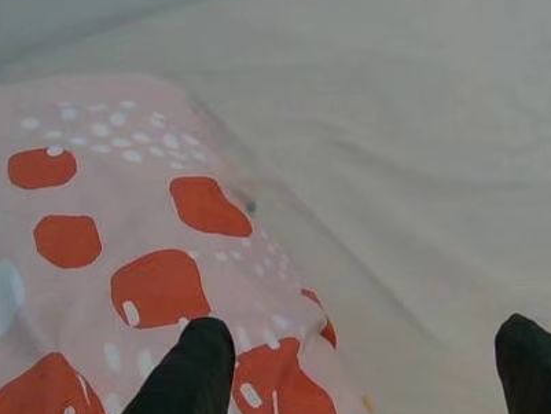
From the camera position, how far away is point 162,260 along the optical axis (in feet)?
1.048

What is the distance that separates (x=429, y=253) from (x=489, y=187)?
9.9cm

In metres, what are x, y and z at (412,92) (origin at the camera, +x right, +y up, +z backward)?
(0.154, 0.127, -0.628)

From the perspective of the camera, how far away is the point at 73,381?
0.246m

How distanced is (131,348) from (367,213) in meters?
0.287

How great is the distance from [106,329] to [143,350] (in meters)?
0.023

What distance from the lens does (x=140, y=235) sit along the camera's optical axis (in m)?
0.333

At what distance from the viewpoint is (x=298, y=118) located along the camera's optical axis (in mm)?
626

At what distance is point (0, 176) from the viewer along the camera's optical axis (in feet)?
1.197

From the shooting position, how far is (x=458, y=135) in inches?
22.24

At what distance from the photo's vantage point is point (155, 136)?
0.440 m

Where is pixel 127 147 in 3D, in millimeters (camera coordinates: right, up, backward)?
(-105, 41, -414)

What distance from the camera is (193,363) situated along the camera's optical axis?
0.291 feet

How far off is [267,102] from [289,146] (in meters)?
0.088

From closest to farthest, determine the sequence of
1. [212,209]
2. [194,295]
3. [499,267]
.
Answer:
[194,295] → [212,209] → [499,267]

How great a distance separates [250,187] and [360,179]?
0.355 ft

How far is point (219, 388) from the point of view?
0.309ft

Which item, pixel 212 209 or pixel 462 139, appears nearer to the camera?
pixel 212 209

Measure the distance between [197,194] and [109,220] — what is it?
0.204 ft

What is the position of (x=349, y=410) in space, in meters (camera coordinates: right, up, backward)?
(0.039, -0.107, -0.285)

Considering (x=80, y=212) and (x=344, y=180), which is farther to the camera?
(x=344, y=180)

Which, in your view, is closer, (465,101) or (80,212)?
(80,212)

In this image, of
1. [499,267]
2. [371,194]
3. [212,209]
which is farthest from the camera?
[371,194]
